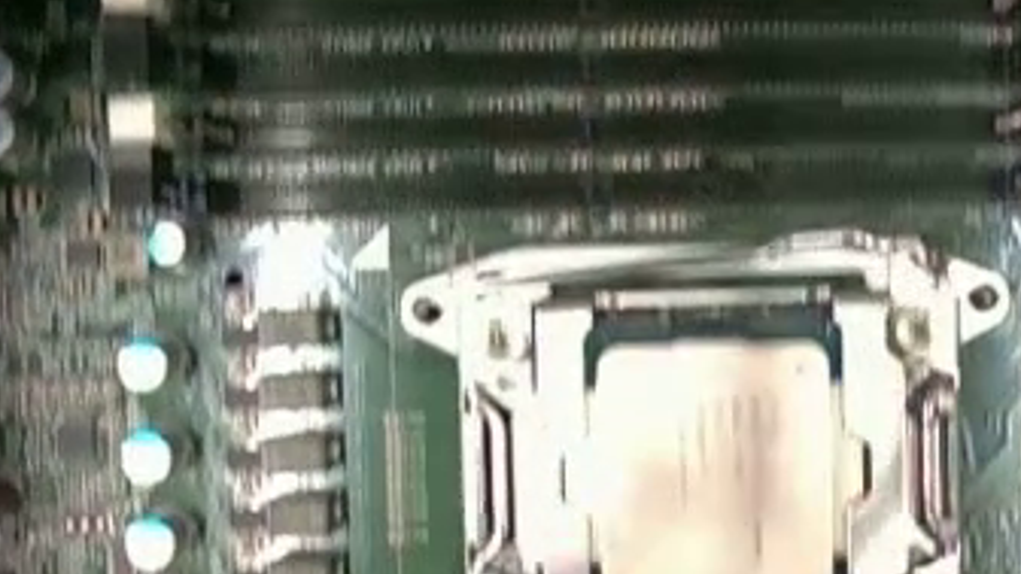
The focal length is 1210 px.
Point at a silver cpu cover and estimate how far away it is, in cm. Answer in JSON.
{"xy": [712, 429], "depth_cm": 19.7}
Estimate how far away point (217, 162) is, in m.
0.20
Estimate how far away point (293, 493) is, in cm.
19.7
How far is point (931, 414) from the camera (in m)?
0.20
